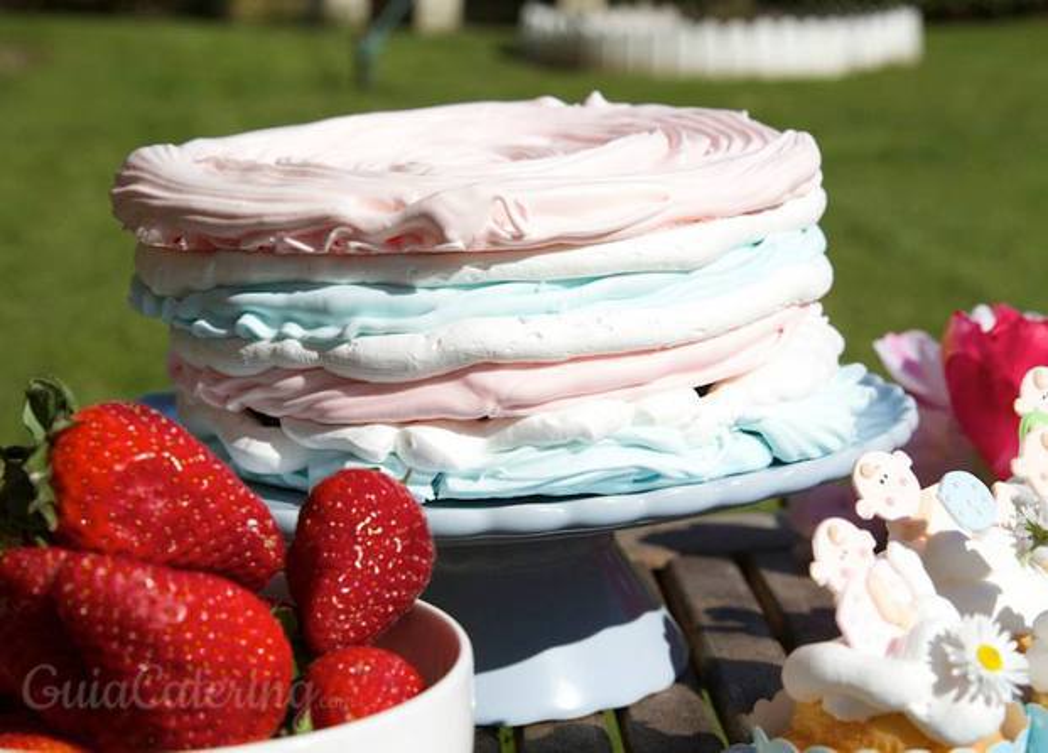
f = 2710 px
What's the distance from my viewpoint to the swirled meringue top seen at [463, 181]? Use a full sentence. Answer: The distance between the lens and the swirled meringue top seen at [463, 181] is 32.7 in.
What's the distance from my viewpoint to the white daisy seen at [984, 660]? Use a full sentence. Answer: The distance between the lens and the white daisy seen at [984, 660] is 28.4 in.
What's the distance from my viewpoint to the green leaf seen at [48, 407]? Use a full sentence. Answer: The distance between the lens and the green leaf seen at [48, 407] is 27.4 in.
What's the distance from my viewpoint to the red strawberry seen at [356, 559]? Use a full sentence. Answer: The distance between the lens and the red strawberry seen at [356, 559] is 28.1 in.
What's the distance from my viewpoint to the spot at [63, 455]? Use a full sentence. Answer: The distance between the lens and the spot at [63, 455] is 26.8 in.
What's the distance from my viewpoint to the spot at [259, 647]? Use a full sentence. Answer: The distance between the lens and the spot at [259, 647] is 26.7 in.
